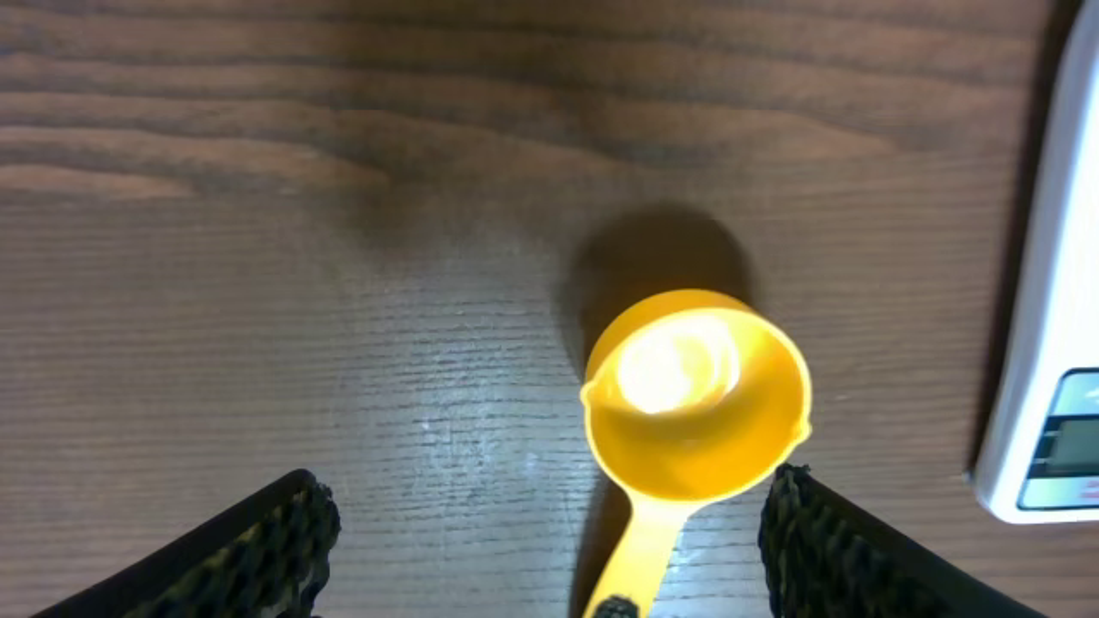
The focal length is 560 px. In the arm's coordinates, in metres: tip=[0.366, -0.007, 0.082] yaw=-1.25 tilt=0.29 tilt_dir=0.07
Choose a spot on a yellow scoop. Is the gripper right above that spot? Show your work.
Yellow scoop: at (696, 388)
Spot straight below the gripper: (530, 361)
Error right in the image ≈ 0.056 m
Error up in the image ≈ -0.009 m
Image right, in the arm's axes = (cos(yaw), sin(yaw)) = (cos(-1.25), sin(-1.25)) = (0.315, -0.949)
Image up, in the arm's axes = (-sin(yaw), cos(yaw)) = (0.949, 0.315)
Move = error right × image right + error up × image up = 0.056 × (0.315, -0.949) + (-0.009) × (0.949, 0.315) = (0.009, -0.056) m
Goal = tip + move = (0.366, -0.007) + (0.009, -0.056) = (0.375, -0.063) m
Length of the move = √(0.009² + (-0.056)²) = 0.057 m
Lined up (within 0.02 m)? 0.057 ≥ 0.02, so no
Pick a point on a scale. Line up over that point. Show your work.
Scale: at (1036, 474)
Spot straight below the gripper: (530, 361)
Error right in the image ≈ 0.172 m
Error up in the image ≈ -0.037 m
Image right, in the arm's axes = (cos(yaw), sin(yaw)) = (cos(-1.25), sin(-1.25)) = (0.315, -0.949)
Image up, in the arm's axes = (-sin(yaw), cos(yaw)) = (0.949, 0.315)
Move = error right × image right + error up × image up = 0.172 × (0.315, -0.949) + (-0.037) × (0.949, 0.315) = (0.019, -0.175) m
Goal = tip + move = (0.366, -0.007) + (0.019, -0.175) = (0.385, -0.182) m
Length of the move = √(0.019² + (-0.175)²) = 0.176 m
Lined up before the move (within 0.02 m)? 0.176 ≥ 0.02, so no
